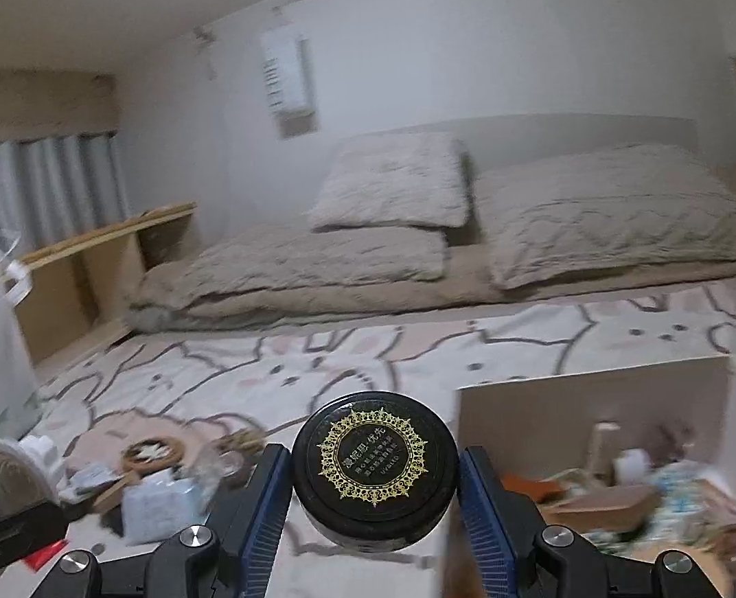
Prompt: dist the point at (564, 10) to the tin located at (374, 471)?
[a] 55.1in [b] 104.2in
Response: a

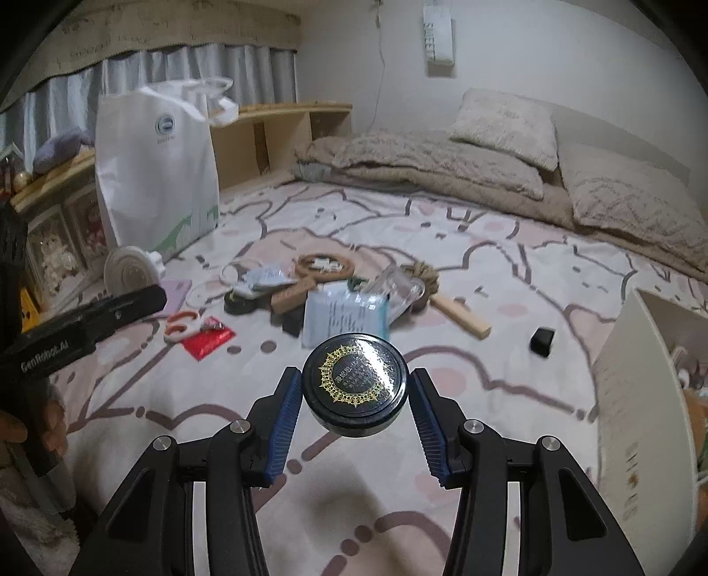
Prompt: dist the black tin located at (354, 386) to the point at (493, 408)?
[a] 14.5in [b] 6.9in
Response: b

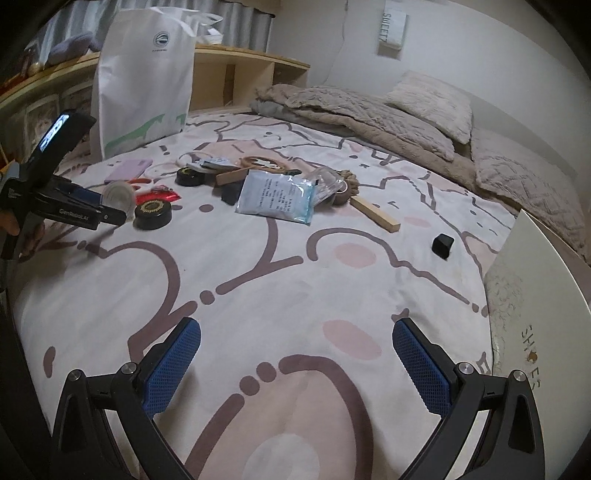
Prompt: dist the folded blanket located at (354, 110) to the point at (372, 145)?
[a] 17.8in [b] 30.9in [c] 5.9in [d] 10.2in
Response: c

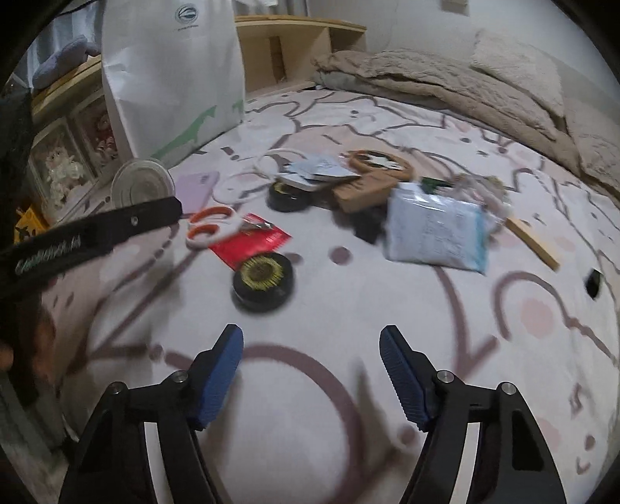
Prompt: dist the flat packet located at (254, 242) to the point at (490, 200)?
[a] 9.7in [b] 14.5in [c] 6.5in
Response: a

